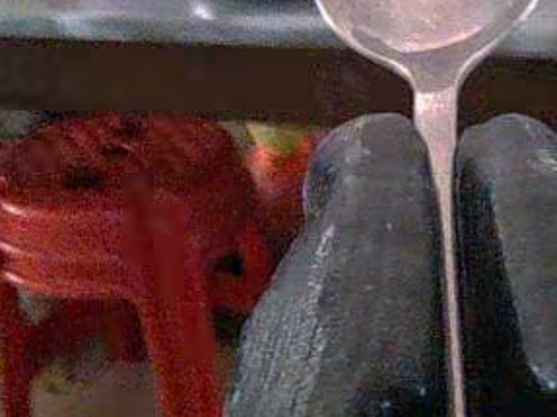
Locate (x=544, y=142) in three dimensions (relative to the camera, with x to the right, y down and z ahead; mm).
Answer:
(32, -8, 91)

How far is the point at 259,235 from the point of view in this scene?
1.078m

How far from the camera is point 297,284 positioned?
0.068 metres

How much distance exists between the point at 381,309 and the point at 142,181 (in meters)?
0.845

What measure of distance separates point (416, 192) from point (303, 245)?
13 millimetres

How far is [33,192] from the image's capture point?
2.966 feet

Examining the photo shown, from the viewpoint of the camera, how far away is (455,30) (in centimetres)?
11.7

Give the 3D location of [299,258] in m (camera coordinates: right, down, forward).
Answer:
(0.002, 0.004, 0.071)

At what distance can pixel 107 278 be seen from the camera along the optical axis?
88.6 centimetres

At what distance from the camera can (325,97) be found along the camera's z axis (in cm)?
56.4

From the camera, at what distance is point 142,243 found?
87.1 cm

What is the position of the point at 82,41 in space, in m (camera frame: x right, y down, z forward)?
(-0.143, -0.124, 0.594)

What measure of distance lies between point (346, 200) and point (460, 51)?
5.1 cm

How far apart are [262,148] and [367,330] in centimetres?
114.1

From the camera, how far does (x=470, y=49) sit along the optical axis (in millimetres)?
116

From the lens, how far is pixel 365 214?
2.89 inches

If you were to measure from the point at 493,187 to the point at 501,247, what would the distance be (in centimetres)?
1.1
